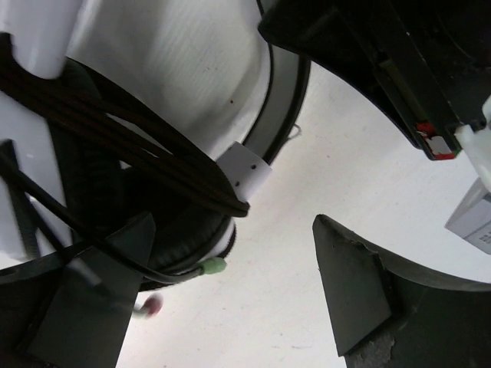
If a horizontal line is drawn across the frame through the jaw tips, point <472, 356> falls below it.
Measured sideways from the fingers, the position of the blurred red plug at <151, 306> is 99 millimeters left.
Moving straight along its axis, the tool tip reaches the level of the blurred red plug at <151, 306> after 27 millimeters.
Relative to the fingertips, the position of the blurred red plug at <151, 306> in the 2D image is lower.
